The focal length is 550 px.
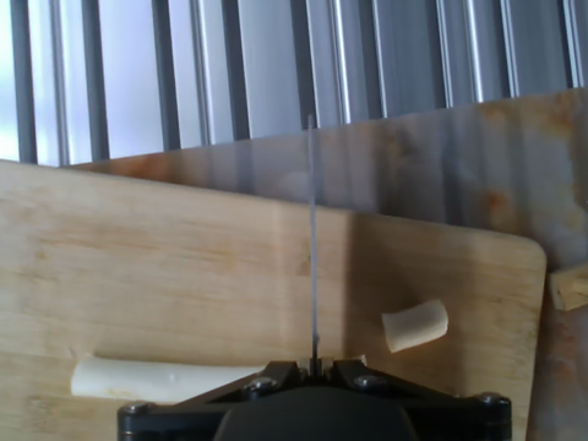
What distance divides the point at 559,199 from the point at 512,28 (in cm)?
10.5

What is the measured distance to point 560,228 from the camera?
1.033ft

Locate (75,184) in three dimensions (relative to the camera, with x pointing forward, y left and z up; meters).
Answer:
(0.300, 0.115, 0.019)

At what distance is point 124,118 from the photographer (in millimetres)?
321

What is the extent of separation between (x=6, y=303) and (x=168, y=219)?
0.092m

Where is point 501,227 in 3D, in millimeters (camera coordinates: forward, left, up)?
(315, -120, -4)

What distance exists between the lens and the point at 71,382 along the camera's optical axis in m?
0.285

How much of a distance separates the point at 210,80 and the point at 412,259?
15.4cm

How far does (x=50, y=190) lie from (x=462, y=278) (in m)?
0.224

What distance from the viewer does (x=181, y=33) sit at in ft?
1.061

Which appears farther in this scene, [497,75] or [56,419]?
[497,75]

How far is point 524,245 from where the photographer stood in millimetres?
298

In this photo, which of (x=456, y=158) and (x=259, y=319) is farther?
(x=456, y=158)

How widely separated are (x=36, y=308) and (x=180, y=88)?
0.463 feet

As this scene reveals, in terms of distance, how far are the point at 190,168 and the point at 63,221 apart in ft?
0.234

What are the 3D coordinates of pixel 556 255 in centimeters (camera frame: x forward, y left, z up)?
(31.4, -15.2, -2.0)

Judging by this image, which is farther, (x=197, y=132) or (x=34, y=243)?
(x=197, y=132)

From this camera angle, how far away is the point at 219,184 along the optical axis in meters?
0.317

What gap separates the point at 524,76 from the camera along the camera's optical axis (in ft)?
1.055

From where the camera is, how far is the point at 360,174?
12.49 inches

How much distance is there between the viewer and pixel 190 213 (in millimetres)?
299
